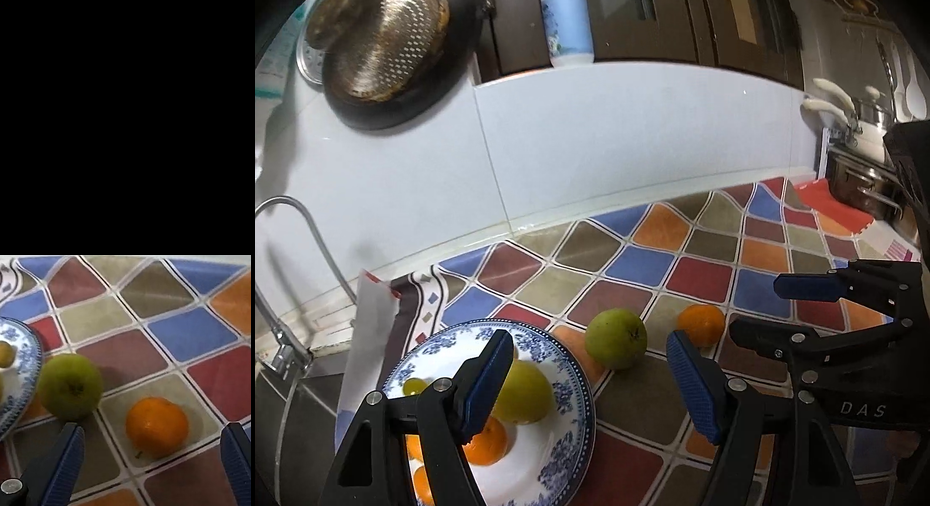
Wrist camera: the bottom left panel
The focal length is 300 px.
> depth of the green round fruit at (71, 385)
205 millimeters.
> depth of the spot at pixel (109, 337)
298 millimeters.
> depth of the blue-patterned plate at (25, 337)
297 millimeters.
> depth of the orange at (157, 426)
180 millimeters.
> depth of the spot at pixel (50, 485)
84 millimeters.
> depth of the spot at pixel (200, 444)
201 millimeters.
